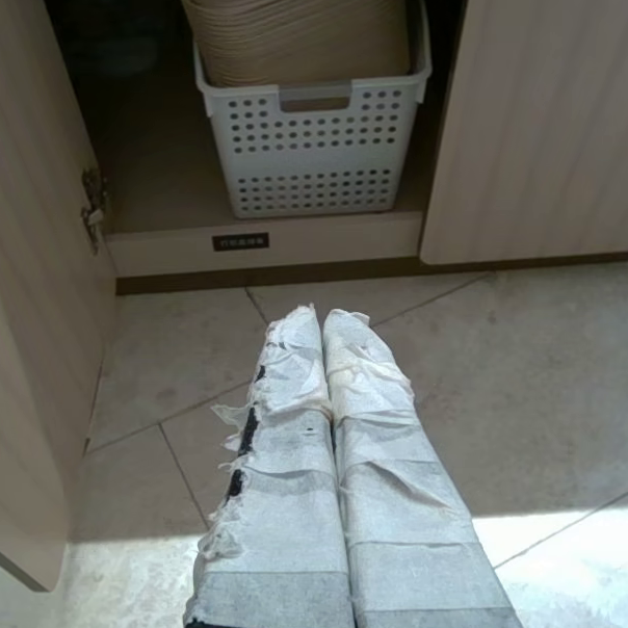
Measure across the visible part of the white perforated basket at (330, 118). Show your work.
True size ≈ 23.8 cm
Edge pixels: (216, 144), (422, 98)
Apparent size = √((422 − 216)² + (144 − 98)²) = 211 px
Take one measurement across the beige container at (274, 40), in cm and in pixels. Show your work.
True size ≈ 23.8 cm
Edge pixels: (195, 40), (407, 40)
Apparent size = 407 − 195 = 212 px
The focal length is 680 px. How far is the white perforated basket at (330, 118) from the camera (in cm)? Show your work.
Distance = focal length × true size ÷ apparent size = 680 × 23.8 ÷ 211 = 76.7 cm
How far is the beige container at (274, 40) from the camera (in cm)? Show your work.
Distance = focal length × true size ÷ apparent size = 680 × 23.8 ÷ 212 = 76.3 cm
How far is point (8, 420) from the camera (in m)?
0.577
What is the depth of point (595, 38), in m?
0.614
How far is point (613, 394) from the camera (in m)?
0.805
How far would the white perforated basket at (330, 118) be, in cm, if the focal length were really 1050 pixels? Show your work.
Distance = focal length × true size ÷ apparent size = 1050 × 23.8 ÷ 211 = 118.4 cm
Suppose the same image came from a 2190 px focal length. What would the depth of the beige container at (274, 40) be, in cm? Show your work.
Distance = focal length × true size ÷ apparent size = 2190 × 23.8 ÷ 212 = 245.9 cm
